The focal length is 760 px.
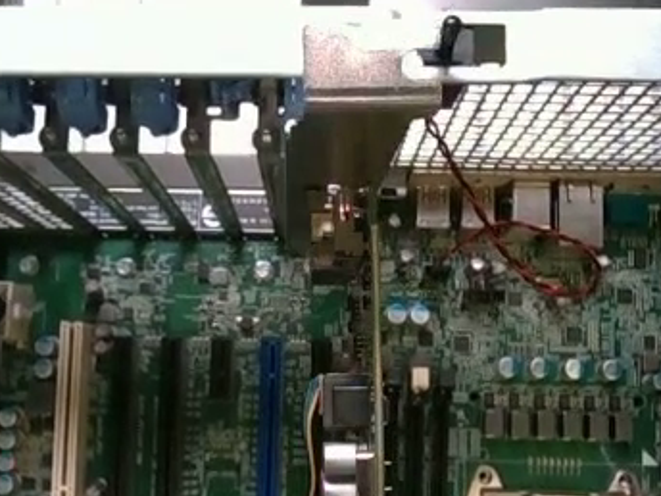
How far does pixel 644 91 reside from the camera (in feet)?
0.690

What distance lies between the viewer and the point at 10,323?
292 millimetres

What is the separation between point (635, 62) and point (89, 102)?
0.134 m

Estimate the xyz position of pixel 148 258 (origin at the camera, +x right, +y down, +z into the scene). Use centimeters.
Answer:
(-7.8, 0.5, 32.0)

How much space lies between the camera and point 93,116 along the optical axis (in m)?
0.206

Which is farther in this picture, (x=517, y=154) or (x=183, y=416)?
(x=183, y=416)

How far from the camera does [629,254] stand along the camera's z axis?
0.324 m

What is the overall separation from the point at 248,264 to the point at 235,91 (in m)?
0.121

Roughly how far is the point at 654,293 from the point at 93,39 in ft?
0.809

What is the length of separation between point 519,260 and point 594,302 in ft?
0.116

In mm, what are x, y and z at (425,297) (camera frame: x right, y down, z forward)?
(39, 21, 319)

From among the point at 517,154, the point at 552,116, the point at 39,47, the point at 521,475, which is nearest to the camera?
the point at 39,47

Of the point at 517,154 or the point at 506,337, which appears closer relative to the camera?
the point at 517,154

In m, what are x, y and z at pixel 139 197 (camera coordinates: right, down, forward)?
(-0.067, -0.018, 0.264)

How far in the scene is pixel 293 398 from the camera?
30.7 cm

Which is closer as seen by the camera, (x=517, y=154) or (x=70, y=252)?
(x=517, y=154)

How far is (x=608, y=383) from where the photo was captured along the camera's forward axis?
31.3 centimetres

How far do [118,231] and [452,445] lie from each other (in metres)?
0.165

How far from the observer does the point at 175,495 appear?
295 mm

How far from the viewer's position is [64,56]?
0.175m

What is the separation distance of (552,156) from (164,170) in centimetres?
13.7

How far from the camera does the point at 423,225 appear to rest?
1.014 feet

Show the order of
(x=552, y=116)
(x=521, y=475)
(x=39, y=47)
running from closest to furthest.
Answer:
(x=39, y=47) → (x=552, y=116) → (x=521, y=475)
